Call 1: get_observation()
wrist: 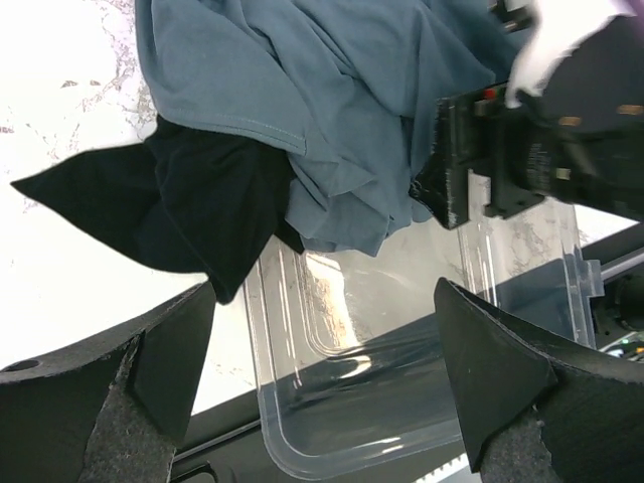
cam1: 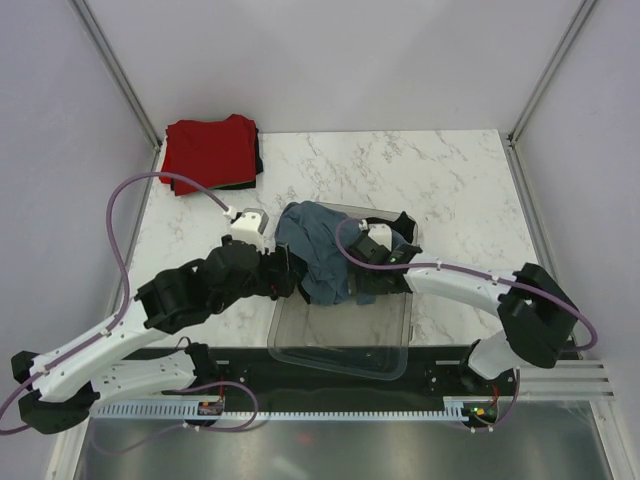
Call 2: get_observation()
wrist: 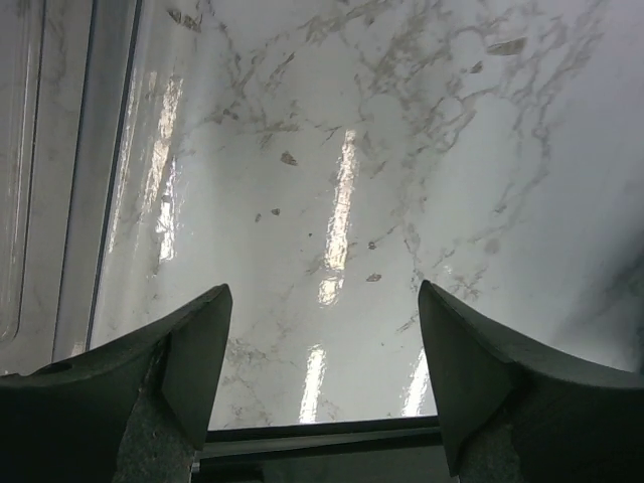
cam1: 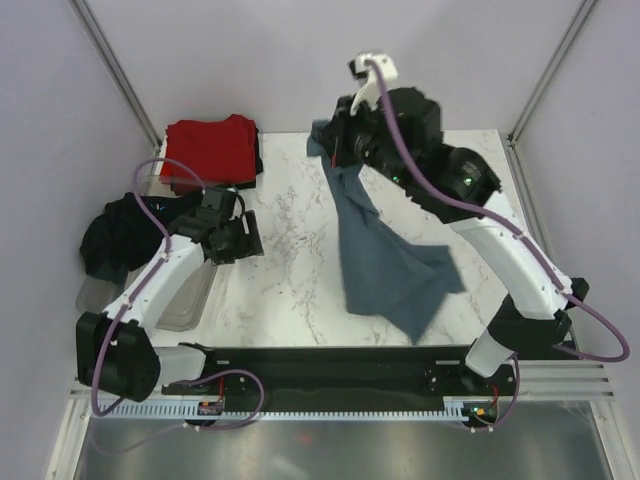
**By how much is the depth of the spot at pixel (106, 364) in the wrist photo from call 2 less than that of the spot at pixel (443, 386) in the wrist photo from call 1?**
336 millimeters.

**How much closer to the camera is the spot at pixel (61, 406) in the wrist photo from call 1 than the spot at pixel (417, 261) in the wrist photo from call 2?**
220 millimeters.

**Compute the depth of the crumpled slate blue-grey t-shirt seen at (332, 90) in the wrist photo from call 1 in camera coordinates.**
About 315 millimeters.

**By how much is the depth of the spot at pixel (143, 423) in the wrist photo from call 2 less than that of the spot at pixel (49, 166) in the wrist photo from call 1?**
250 millimeters.

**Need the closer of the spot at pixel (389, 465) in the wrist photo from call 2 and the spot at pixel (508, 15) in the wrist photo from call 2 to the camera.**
The spot at pixel (508, 15) in the wrist photo from call 2.

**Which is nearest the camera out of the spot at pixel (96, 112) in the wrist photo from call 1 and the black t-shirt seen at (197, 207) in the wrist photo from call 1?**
The black t-shirt seen at (197, 207) in the wrist photo from call 1.

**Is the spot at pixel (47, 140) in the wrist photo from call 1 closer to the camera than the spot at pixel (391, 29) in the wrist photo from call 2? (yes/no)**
No.

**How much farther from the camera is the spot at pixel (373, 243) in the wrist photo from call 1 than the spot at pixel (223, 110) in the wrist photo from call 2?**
132 millimeters.

